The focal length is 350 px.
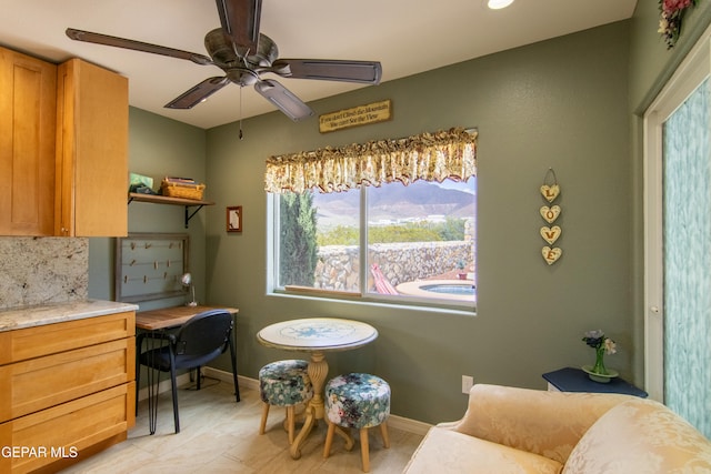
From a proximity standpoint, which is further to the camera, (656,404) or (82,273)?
(82,273)

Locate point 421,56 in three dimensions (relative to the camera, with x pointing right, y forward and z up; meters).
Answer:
(0.42, 2.22, 1.16)

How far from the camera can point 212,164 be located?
11.8 feet

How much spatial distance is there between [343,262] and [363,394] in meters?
1.14

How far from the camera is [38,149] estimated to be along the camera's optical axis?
222 centimetres

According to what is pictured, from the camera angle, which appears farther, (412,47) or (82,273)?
(82,273)

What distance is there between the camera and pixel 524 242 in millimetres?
2115

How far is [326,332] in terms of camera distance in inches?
92.4

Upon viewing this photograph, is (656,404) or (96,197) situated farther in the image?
(96,197)

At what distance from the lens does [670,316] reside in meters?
1.56

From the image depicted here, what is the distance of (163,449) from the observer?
7.39ft

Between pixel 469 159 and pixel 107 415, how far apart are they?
285 cm

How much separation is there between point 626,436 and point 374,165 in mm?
2033

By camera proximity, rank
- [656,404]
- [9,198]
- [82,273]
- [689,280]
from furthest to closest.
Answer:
1. [82,273]
2. [9,198]
3. [689,280]
4. [656,404]

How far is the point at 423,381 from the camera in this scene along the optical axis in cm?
241

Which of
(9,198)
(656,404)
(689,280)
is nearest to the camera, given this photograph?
(656,404)

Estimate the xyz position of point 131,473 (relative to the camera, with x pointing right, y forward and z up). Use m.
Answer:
(-1.30, 2.00, -1.37)

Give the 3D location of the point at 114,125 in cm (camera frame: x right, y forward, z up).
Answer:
(-169, 243, 78)

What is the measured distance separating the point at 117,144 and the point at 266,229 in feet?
4.22

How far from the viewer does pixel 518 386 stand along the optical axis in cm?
212

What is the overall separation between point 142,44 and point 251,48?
0.46 m

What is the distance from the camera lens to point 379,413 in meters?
2.02

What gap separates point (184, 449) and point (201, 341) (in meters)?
0.69
